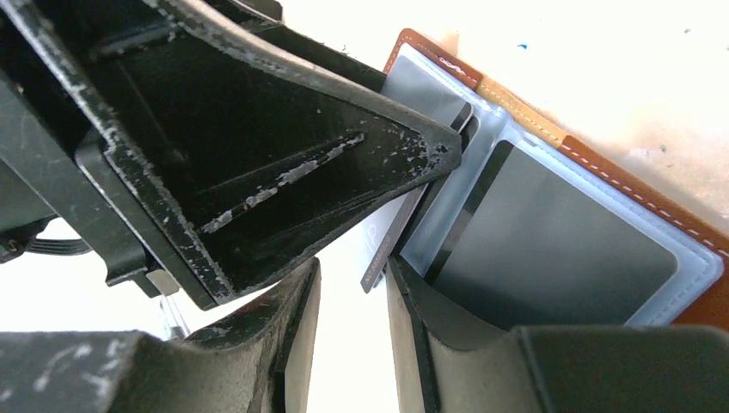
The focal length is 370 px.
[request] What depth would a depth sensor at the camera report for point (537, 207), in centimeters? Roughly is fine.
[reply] Approx. 10cm.
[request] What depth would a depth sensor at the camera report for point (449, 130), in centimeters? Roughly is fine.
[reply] Approx. 11cm.
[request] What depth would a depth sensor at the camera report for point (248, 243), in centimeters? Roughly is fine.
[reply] Approx. 10cm.
